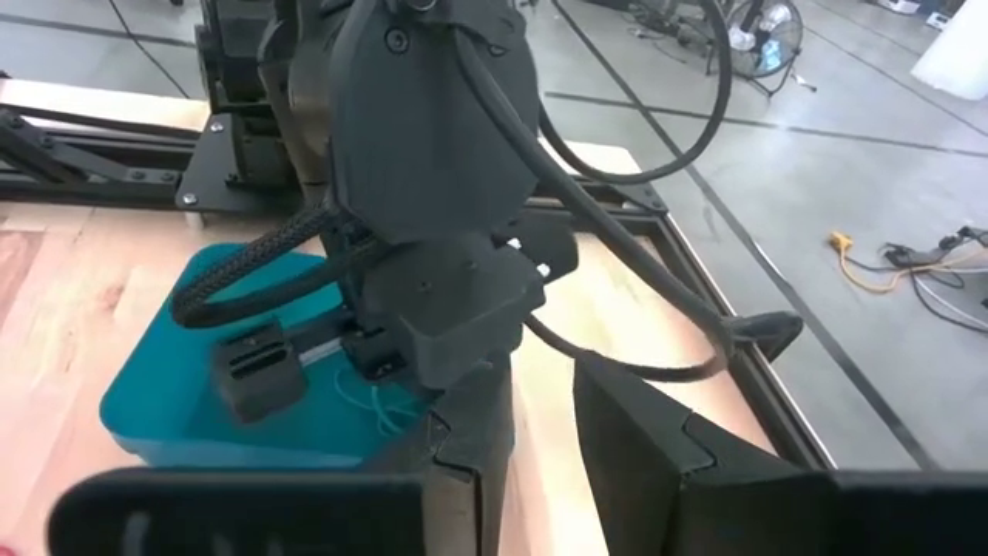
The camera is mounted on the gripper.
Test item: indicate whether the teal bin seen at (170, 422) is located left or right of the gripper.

left

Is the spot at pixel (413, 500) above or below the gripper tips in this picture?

below

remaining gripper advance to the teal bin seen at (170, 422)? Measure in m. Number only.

0.122

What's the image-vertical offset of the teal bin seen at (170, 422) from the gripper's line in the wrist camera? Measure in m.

down: 0.105

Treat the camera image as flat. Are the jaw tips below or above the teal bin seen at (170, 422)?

above

